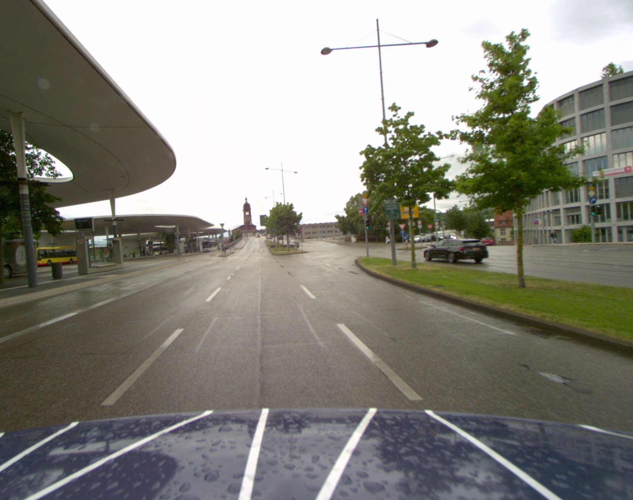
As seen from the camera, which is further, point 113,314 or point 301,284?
point 301,284

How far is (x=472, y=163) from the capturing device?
27.2ft

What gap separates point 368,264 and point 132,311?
15610 millimetres

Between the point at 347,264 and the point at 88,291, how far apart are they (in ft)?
53.2

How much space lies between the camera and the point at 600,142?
56897 mm

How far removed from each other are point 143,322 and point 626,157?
7082 cm

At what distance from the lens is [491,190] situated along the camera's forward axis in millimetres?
9849

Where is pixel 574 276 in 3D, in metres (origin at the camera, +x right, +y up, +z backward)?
(9.82, -1.02, -14.17)

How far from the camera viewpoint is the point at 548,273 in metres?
15.0

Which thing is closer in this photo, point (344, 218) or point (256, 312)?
point (256, 312)

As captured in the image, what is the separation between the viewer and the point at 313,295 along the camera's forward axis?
34.6 feet

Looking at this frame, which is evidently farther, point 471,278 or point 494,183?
point 471,278

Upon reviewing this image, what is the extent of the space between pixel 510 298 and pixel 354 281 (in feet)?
19.3

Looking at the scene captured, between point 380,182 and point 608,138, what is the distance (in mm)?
57687

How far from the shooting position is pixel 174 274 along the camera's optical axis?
18.2 metres

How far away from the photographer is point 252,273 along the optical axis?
18129 mm

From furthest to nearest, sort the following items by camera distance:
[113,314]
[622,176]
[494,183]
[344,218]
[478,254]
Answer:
[344,218] → [622,176] → [478,254] → [494,183] → [113,314]

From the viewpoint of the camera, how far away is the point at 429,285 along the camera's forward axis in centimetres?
1137

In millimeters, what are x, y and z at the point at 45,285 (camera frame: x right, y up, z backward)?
(-12726, -1694, -13081)

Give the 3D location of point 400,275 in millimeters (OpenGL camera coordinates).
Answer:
(3491, -1102, -14633)

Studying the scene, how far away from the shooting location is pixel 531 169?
8879 mm

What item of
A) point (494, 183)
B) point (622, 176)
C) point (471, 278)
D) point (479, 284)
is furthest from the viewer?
point (622, 176)

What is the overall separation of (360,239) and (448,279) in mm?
65985
